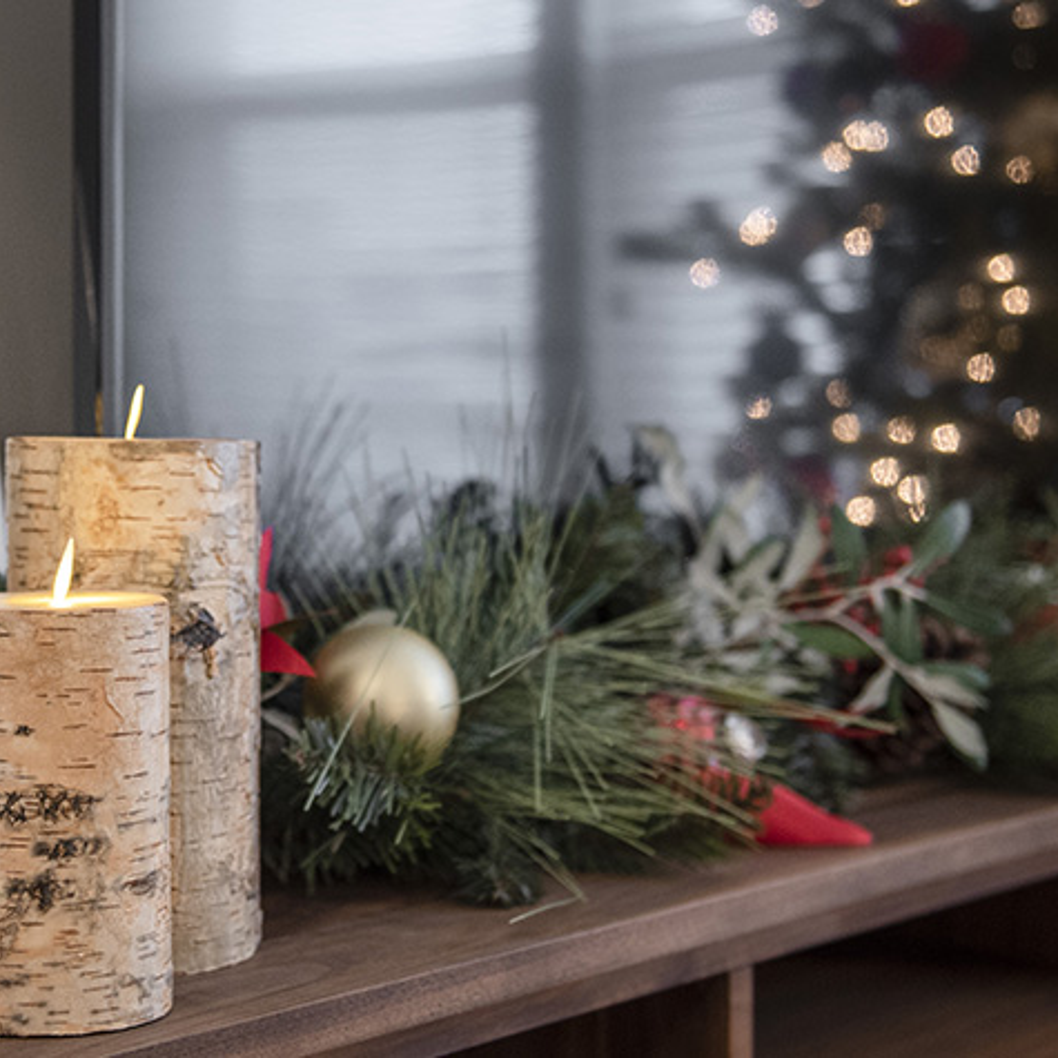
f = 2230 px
### Tell me if the gold ornament ball seen at [386, 684] is nearer to the camera than 530 millimetres. (yes/no)
no

### Depth check: is pixel [522, 629] in front of pixel [41, 840] from the camera's point of view? (yes/no)
no

### From where this photo was taken, how far away is pixel [1030, 696]? Give it in millimetres.
1237

### Distance of pixel [79, 531] from the lens? Give it in millimetres.
794

